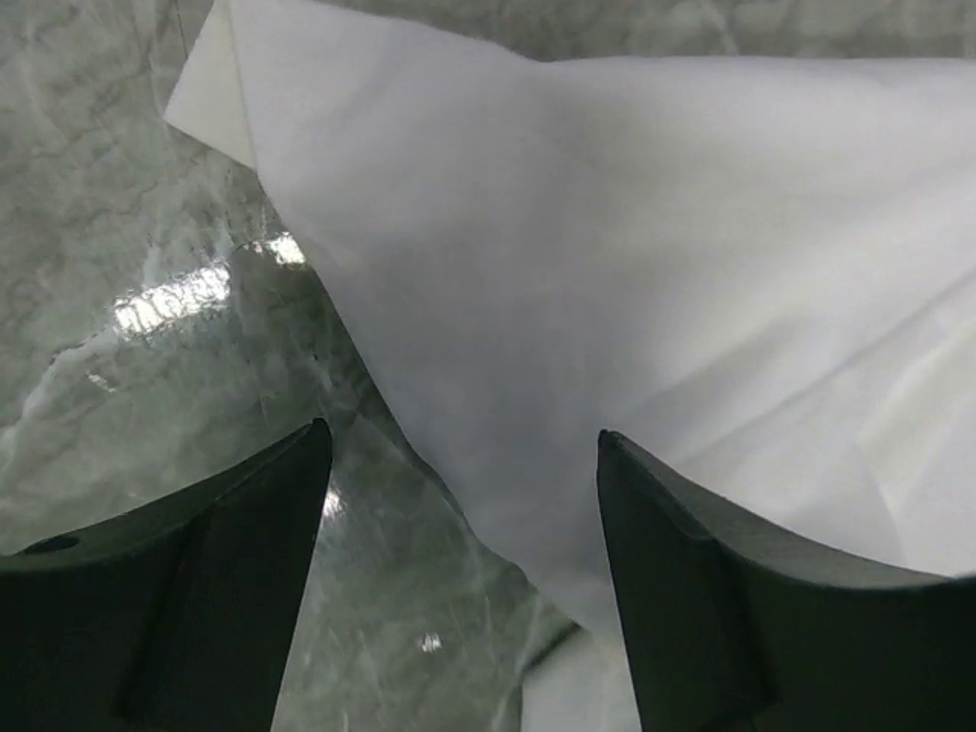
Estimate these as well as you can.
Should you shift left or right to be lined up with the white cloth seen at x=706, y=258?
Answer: right
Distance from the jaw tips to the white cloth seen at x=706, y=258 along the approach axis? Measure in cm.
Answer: 4.5
